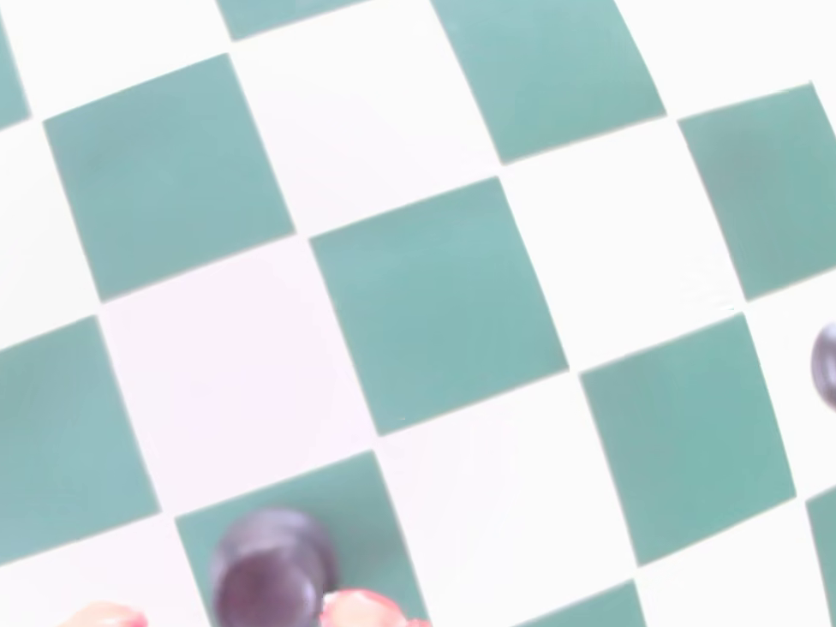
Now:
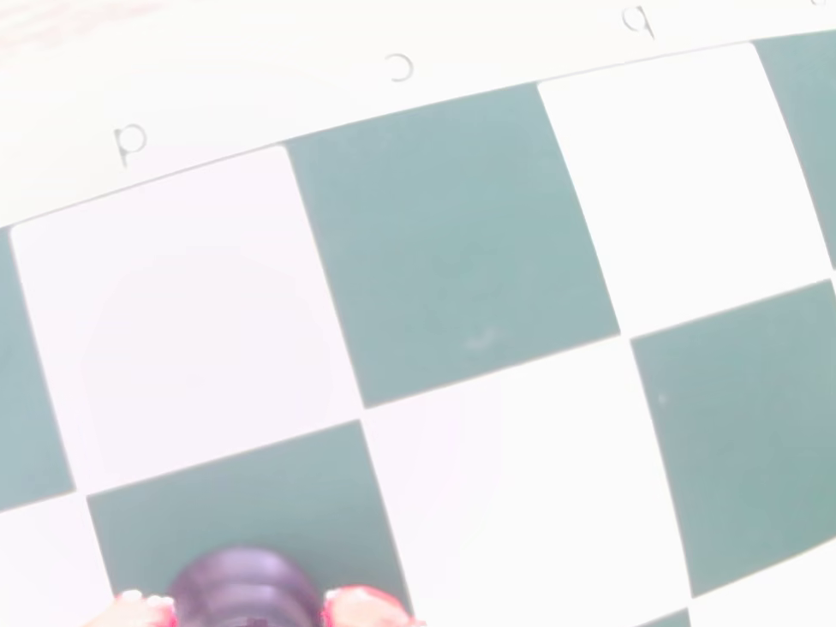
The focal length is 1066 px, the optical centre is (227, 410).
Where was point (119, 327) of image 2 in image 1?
[63, 14]
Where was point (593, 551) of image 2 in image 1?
[414, 133]
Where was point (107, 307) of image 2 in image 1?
[55, 4]
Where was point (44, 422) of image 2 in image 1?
[12, 79]
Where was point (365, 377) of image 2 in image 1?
[233, 27]
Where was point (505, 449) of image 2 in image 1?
[338, 66]
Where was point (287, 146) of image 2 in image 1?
out of view
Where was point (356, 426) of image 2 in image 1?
[228, 58]
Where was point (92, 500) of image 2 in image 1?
[45, 124]
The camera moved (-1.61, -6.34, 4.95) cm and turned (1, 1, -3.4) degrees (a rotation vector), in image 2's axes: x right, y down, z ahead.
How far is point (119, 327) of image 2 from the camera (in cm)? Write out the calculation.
Same point in image 1: (63, 14)
Lens distortion: too large to triangulate
Depth: about 13.9 cm
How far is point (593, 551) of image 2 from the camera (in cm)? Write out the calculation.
Same point in image 1: (414, 133)
Lens distortion: too large to triangulate
Depth: about 13.3 cm
